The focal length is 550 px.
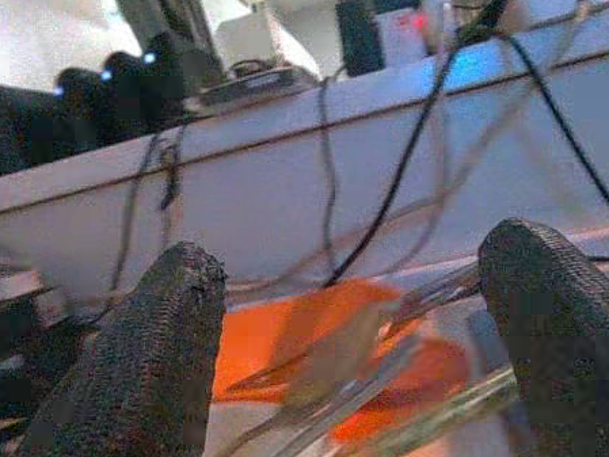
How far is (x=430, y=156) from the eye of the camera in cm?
51.0

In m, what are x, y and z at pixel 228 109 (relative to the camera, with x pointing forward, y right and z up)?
(0.523, -0.073, 0.113)

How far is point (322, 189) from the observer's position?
1.759 ft

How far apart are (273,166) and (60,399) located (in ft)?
1.585

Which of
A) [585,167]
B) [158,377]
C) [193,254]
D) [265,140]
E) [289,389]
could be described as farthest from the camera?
[265,140]

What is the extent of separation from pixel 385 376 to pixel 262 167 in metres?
0.381

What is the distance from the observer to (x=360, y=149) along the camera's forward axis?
52.2 centimetres

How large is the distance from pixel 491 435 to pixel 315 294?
0.639ft

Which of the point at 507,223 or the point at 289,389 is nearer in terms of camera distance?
the point at 507,223

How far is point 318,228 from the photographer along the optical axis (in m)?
0.544

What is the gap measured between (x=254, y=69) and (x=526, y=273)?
0.450m

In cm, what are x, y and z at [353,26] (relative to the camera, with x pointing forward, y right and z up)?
(57.0, 5.1, 21.2)

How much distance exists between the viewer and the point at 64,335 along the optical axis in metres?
0.569

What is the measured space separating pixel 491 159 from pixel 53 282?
488 millimetres

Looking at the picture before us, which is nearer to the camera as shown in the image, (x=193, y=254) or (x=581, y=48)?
(x=193, y=254)

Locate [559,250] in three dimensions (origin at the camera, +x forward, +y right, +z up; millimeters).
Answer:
(82, 39, -3)

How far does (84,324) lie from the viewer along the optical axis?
1.968 feet

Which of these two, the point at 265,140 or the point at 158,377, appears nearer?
the point at 158,377

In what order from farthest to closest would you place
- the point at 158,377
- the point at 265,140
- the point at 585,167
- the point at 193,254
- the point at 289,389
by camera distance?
1. the point at 265,140
2. the point at 585,167
3. the point at 289,389
4. the point at 193,254
5. the point at 158,377

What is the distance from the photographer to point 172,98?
0.597 m

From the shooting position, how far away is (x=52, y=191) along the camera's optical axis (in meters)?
0.589

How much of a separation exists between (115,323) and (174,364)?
0.010 metres

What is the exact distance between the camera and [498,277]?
0.314 feet
